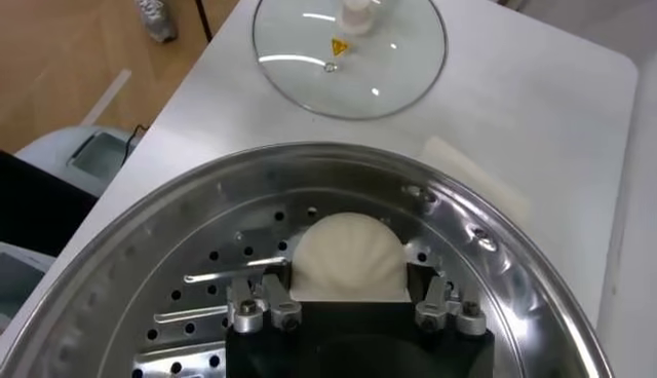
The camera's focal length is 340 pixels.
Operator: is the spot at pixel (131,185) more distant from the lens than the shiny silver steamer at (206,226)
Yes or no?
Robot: Yes
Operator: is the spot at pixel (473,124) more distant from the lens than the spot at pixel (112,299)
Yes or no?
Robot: Yes
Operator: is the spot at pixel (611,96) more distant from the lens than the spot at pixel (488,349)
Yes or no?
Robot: Yes
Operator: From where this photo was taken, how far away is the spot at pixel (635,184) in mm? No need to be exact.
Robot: ~447 mm
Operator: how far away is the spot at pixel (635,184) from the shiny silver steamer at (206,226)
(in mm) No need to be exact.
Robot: ~533 mm
